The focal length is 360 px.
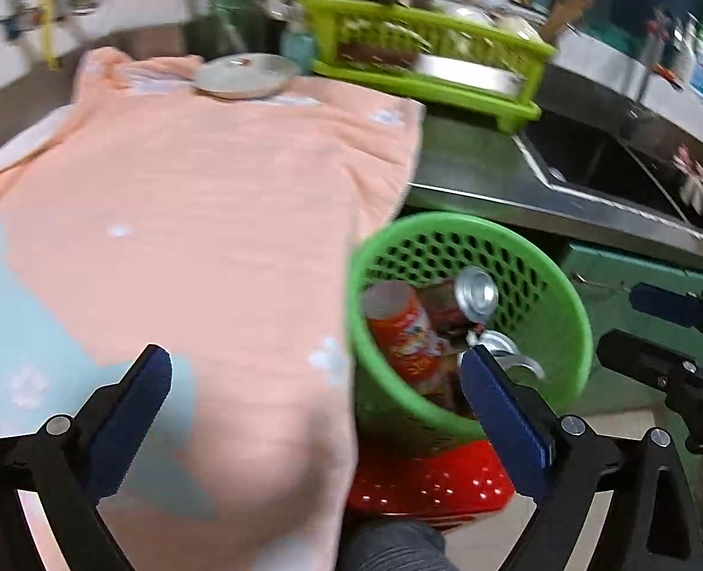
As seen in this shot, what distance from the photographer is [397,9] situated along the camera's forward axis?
405 millimetres

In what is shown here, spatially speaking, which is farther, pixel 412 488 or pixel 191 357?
pixel 412 488

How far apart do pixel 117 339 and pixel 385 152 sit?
0.354 metres

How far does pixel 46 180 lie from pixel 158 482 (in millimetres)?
395

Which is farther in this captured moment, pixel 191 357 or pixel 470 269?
pixel 470 269

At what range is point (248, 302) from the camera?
0.853 feet

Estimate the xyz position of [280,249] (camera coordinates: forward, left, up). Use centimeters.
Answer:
(29.8, 5.9, 3.0)

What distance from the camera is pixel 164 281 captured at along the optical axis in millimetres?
260

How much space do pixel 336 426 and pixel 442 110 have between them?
0.566 metres

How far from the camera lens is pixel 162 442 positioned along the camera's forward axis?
183mm

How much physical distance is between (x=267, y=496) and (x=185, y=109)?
517 mm

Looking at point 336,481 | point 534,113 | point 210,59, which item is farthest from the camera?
point 210,59

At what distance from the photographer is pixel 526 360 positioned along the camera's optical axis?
0.307 meters

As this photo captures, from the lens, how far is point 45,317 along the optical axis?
214mm

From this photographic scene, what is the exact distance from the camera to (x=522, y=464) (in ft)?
0.247

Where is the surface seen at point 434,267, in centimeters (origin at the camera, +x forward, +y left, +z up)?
(46.8, -11.0, 2.2)

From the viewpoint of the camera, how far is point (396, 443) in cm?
45.9

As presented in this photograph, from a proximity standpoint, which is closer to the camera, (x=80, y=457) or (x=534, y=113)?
(x=80, y=457)

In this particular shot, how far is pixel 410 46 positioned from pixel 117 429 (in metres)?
0.578

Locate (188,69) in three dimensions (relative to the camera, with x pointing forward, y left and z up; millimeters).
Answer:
(521, 291, 387)

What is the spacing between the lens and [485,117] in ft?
1.953

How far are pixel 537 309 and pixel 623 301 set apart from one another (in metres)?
0.302

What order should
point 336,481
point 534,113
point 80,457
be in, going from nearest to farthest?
point 80,457
point 336,481
point 534,113
